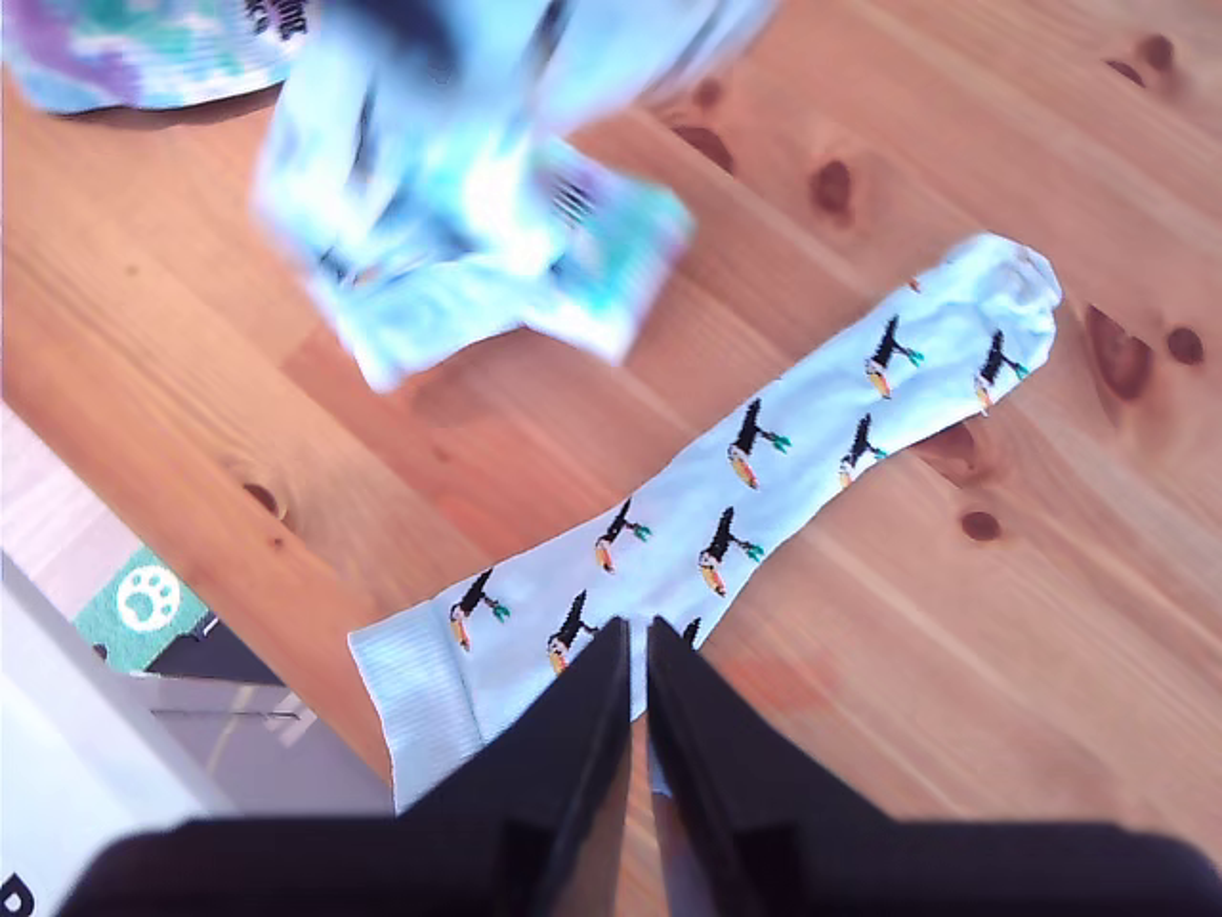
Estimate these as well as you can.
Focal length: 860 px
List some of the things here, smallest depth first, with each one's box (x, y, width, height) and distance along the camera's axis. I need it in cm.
white toucan sock: [349, 235, 713, 571]; 31.5 cm
green paw print box: [74, 548, 134, 124]; 104.7 cm

